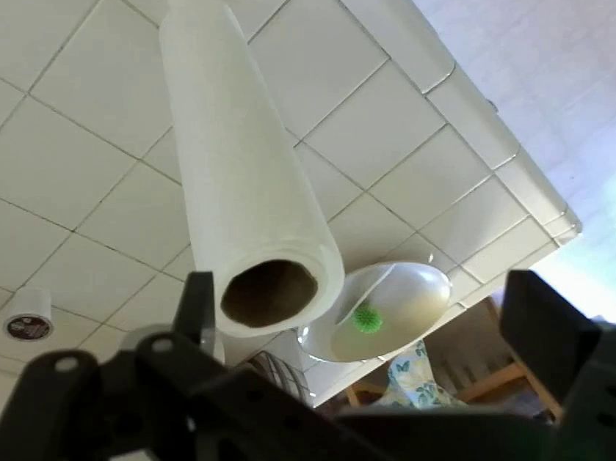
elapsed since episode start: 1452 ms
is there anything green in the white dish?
Yes, a spiky green thing.
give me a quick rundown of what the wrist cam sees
Looking down at a white tiled counter with a paper towel roll and a white oval dish on it, plus a small white container off to the left. Dark gripper parts cover the bottom of the frame. Past the counter edge there's a pale floor and some wooden furniture with blue-and-white patterned fabric.
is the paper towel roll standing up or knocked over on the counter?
It's standing upright.
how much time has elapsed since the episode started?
1452 ms
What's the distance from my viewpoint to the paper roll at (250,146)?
10.2 inches
